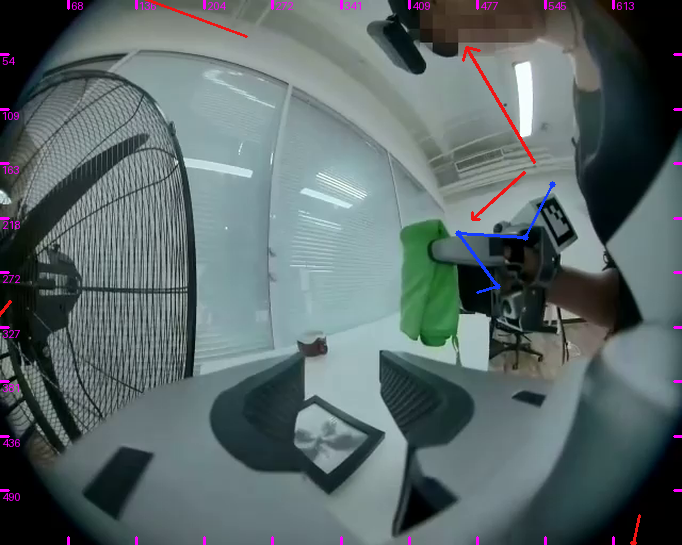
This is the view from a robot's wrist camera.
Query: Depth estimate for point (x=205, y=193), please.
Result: Approximately 43.1 centimeters
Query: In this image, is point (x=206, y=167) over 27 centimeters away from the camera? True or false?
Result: True
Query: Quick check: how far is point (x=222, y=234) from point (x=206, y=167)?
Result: Approximately 28.1 centimeters
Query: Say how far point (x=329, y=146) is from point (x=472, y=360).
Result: Approximately 122.7 centimeters
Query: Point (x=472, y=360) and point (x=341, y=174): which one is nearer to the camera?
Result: Point (x=472, y=360)
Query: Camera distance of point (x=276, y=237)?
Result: Approximately 59.9 centimeters
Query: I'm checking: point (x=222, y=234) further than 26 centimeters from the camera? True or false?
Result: True
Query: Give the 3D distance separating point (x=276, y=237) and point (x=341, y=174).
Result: Approximately 60.3 centimeters
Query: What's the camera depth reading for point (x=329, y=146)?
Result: Approximately 84.9 centimeters
